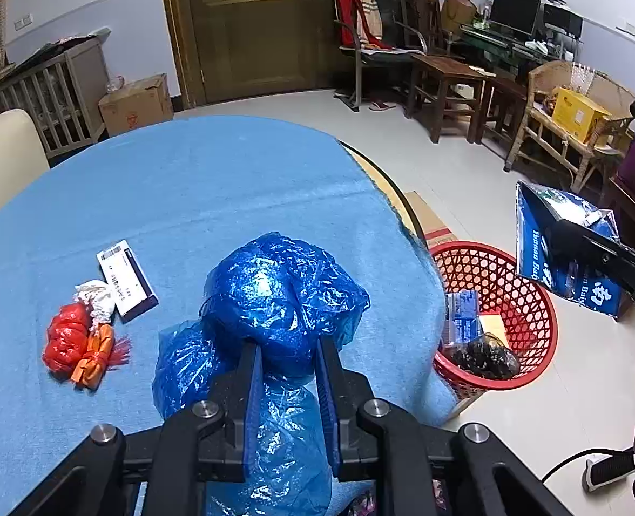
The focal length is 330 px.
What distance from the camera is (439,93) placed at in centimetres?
170.7

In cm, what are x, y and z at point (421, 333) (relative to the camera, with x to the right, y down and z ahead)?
(10.8, 7.8, 32.5)

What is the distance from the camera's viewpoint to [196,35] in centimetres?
201.4

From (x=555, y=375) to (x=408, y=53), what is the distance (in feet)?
6.884

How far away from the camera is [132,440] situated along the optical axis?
0.062 m

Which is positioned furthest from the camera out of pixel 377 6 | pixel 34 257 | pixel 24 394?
pixel 377 6

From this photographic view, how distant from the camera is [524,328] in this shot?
1.457 ft

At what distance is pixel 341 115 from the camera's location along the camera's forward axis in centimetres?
221.6

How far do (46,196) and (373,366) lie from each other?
2.279 feet

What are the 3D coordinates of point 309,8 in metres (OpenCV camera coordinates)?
(-0.006, -1.972, 2.077)

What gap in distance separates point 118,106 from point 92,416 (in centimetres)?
224.5

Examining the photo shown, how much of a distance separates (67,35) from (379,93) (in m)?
2.634

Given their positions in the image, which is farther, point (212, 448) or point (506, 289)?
point (506, 289)

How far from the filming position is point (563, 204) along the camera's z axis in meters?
0.141

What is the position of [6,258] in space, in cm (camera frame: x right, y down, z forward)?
(-54.0, 0.2, 38.7)

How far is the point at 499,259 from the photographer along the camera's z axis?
0.465 m

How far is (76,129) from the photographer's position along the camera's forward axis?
5.298 feet

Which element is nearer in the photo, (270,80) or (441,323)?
(441,323)

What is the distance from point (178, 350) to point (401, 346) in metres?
0.247

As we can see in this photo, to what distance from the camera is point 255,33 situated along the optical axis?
2150 mm

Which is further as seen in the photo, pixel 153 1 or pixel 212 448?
pixel 153 1

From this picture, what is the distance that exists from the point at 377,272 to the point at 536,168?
2.086 meters

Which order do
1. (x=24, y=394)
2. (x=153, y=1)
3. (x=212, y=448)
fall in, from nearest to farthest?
1. (x=212, y=448)
2. (x=24, y=394)
3. (x=153, y=1)
